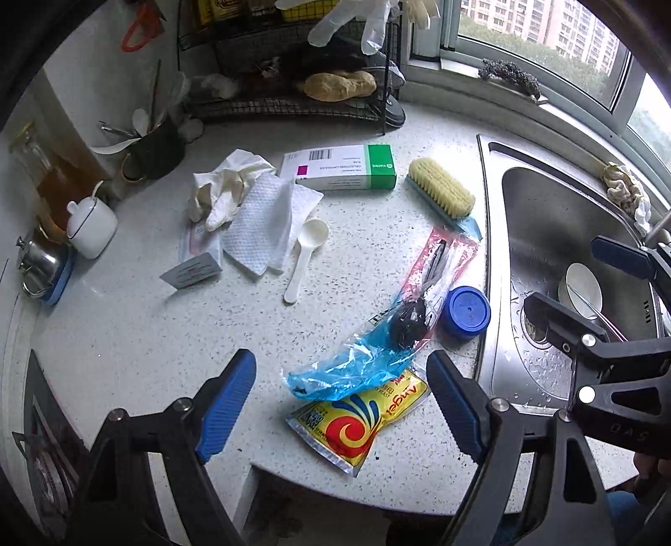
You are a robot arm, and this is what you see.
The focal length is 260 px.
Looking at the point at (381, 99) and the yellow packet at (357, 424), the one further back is the point at (381, 99).
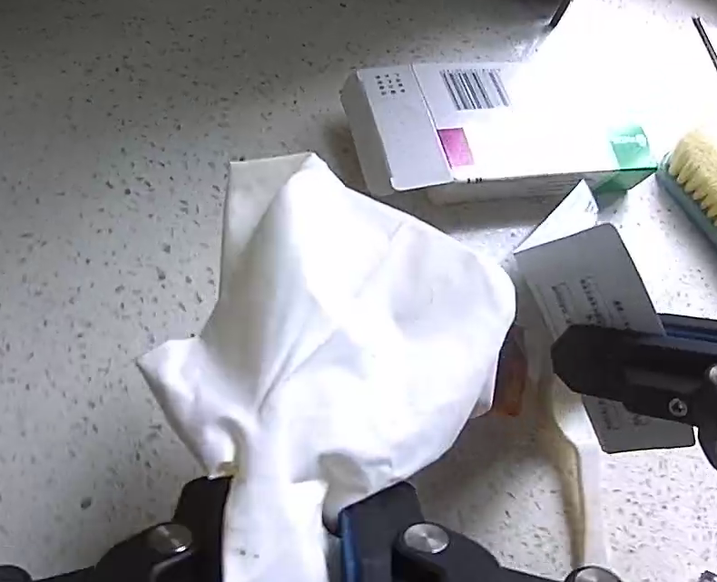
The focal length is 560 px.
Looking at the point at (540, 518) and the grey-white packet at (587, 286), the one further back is the point at (540, 518).
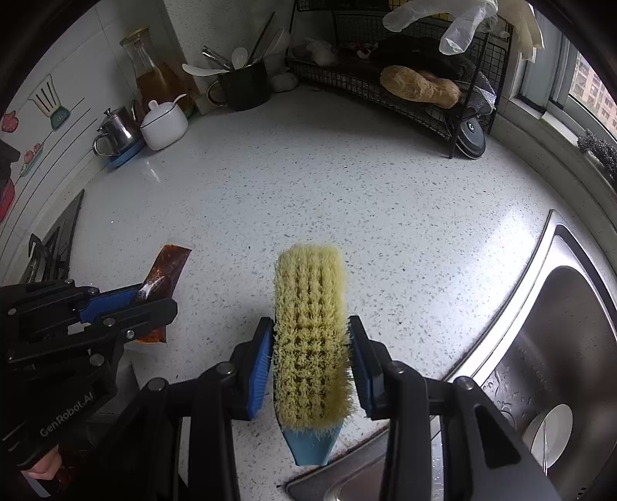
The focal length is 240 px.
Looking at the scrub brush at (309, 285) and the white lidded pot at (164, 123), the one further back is the white lidded pot.
